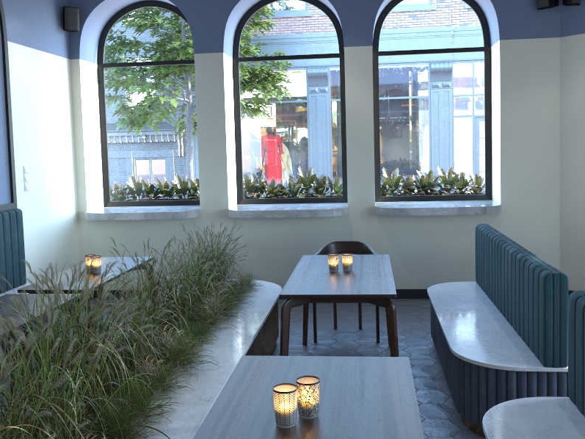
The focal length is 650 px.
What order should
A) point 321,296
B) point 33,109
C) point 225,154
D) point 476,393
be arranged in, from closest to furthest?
point 476,393, point 321,296, point 33,109, point 225,154

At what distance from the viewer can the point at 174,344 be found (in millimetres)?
3405

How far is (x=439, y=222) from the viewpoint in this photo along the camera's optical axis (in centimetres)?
686

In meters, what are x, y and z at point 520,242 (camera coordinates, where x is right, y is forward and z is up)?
(2.37, 6.79, -0.24)

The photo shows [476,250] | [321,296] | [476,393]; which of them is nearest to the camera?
[476,393]

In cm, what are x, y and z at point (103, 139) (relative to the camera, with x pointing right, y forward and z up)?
(-223, 768, 94)

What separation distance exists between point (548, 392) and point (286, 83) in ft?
15.9

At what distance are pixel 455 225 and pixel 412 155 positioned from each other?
0.97 m

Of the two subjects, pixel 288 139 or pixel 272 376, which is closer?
pixel 272 376

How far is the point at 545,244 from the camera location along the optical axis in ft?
22.2

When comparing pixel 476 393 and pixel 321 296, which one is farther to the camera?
pixel 321 296

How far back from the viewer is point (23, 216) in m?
6.17

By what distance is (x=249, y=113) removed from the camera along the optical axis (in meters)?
7.47

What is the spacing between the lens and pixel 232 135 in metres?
7.35

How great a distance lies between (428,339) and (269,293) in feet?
4.62

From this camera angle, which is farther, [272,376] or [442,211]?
[442,211]

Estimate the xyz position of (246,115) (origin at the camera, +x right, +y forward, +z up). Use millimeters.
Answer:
(-525, 7472, 1199)

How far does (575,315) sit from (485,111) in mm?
4637

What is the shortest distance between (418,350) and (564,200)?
2.61 metres

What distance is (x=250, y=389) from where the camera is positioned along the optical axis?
7.89ft

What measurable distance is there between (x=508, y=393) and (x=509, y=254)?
1025 mm

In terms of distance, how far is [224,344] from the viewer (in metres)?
3.92

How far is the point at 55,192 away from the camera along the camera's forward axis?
22.3 feet
